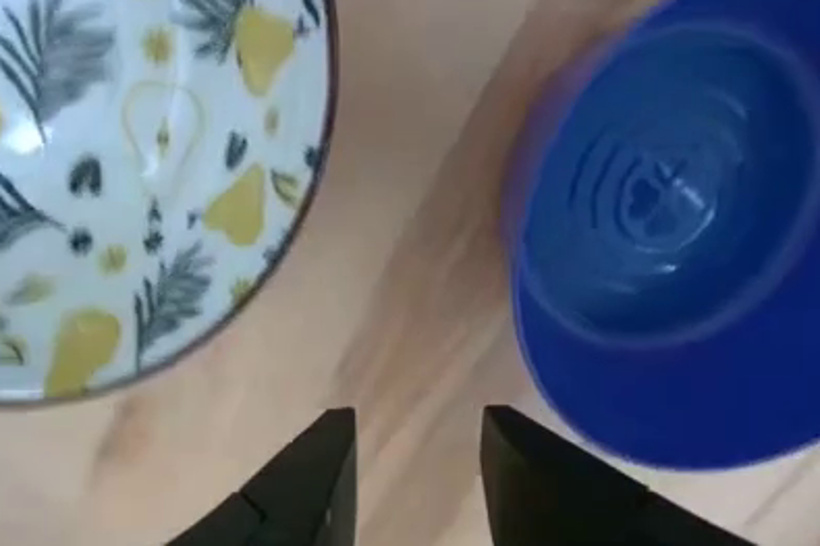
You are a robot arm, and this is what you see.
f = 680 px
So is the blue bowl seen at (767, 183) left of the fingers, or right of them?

For alignment with the blue bowl seen at (767, 183), the direction of travel is right.

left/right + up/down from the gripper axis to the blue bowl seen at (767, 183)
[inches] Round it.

To center the blue bowl seen at (767, 183) on the tool axis, the gripper moves 4 inches to the right and 1 inch up.

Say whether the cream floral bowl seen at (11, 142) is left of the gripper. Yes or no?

Yes

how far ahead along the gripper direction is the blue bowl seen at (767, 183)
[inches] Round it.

To be level with the blue bowl seen at (767, 183), the gripper must still advance 4 inches.

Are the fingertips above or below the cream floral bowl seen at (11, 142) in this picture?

In the picture, the fingertips are below the cream floral bowl seen at (11, 142).

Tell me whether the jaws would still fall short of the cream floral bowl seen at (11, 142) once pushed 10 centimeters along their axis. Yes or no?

No

